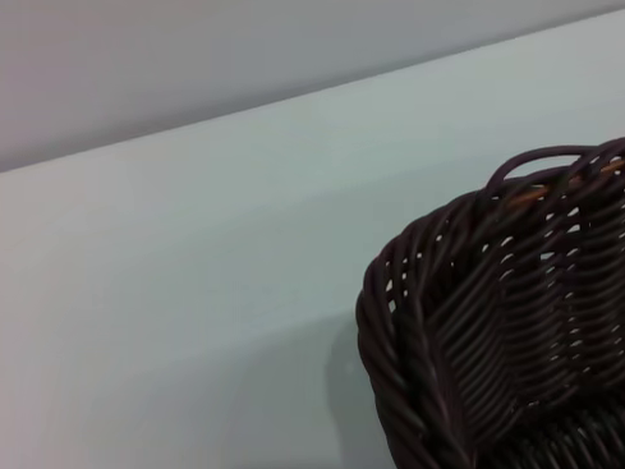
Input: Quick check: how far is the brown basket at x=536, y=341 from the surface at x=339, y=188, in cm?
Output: 14.6 cm.
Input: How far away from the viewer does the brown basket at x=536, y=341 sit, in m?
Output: 0.326 m.
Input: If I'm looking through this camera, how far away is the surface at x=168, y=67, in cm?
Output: 45.8 cm.
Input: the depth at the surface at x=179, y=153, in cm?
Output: 45.5 cm.
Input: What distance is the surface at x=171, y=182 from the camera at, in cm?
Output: 44.2 cm.
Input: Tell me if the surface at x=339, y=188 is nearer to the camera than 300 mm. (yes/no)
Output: No.
